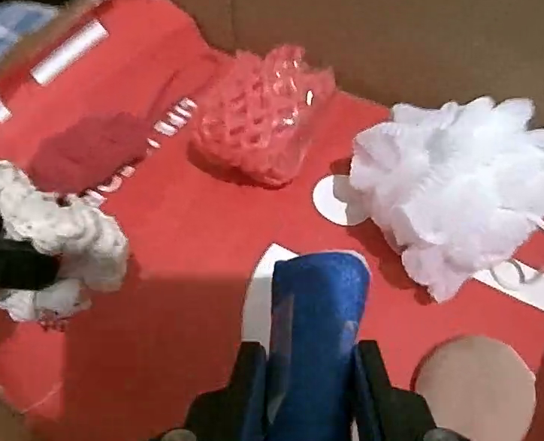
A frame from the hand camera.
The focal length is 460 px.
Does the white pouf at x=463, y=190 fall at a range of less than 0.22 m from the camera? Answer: Yes
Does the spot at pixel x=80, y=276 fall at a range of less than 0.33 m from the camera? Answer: Yes
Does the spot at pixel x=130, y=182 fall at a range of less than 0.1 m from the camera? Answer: No
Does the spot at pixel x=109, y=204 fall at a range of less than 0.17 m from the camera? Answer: No
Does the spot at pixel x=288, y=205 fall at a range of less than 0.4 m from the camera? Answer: Yes
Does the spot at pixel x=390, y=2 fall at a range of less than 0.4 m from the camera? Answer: Yes
